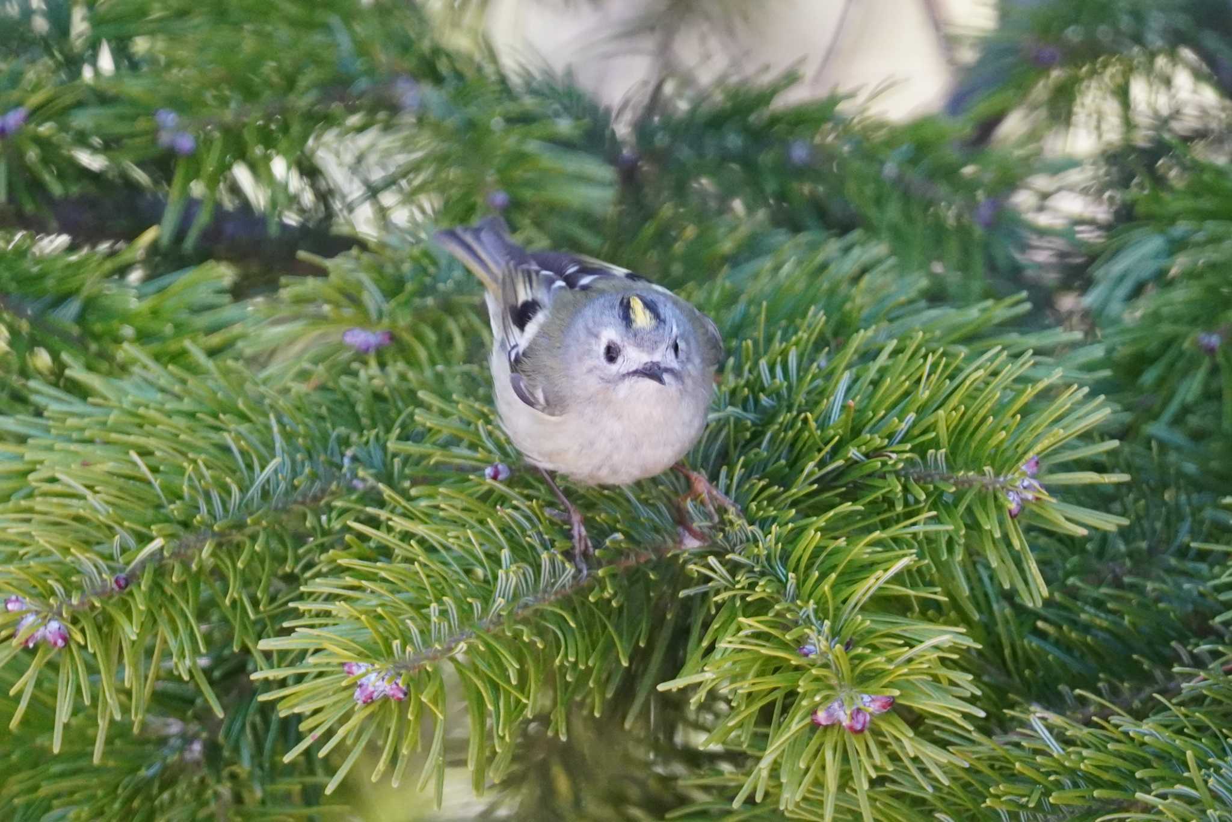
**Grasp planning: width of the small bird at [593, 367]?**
approximately 40 millimetres

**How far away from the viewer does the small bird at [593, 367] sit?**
approximately 291 millimetres

